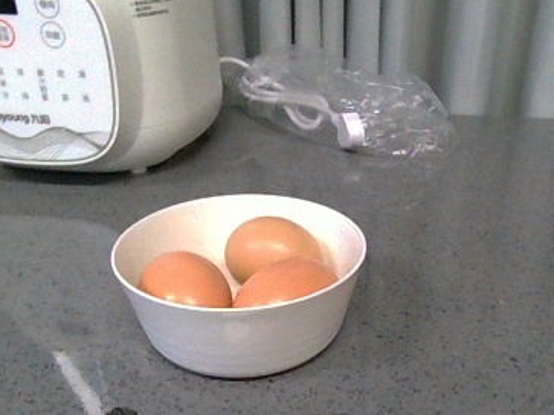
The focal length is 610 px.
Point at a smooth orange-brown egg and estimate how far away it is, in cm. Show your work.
Location: (180, 276)
Edge pixels: (144, 271), (227, 285)
Apparent size = sqrt((227 - 144)**2 + (285 - 271)**2) = 84 px
Real size ~ 3.8 cm
Depth = focal length * real size / apparent size = 610 * 3.8 / 84 = 27.6 cm
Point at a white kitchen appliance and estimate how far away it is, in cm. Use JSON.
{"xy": [64, 31], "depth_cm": 40.3}
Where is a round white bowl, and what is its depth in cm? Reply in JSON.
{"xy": [255, 341], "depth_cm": 25.2}
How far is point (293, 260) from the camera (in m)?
0.282
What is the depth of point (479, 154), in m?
0.559
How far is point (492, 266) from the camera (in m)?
0.375
